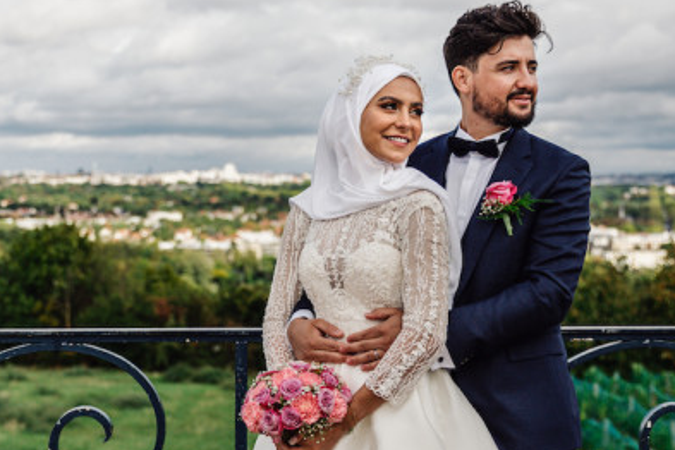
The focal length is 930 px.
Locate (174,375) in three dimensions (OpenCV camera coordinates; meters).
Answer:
(-5.81, 5.35, 33.01)

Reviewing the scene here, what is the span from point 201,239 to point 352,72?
39.4 m

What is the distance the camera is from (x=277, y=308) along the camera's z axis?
2538mm

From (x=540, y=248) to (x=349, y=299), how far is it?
51 centimetres

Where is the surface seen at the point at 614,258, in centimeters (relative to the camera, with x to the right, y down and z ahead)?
(1008, 122, 3388)

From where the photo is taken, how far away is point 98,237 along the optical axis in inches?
1501

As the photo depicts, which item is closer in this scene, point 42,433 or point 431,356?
point 431,356

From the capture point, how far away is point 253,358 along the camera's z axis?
24.5 m

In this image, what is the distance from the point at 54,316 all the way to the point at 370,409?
30.2 meters

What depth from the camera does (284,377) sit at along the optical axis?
223 centimetres

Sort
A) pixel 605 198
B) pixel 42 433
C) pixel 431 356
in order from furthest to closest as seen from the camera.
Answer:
pixel 605 198
pixel 42 433
pixel 431 356

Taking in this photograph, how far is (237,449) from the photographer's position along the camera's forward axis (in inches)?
106

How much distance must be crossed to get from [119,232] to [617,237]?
2199cm

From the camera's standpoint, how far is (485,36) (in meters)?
2.54

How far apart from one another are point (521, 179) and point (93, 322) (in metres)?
30.1

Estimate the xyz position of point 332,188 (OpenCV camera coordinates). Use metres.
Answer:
(-0.01, -0.10, 2.51)

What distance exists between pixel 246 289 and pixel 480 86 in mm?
25427

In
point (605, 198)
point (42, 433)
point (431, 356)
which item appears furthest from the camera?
point (605, 198)

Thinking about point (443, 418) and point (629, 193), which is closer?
point (443, 418)

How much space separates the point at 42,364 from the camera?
123 feet

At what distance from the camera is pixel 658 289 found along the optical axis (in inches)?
1145

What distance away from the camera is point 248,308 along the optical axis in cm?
2547

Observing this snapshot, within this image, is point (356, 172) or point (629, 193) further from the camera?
point (629, 193)
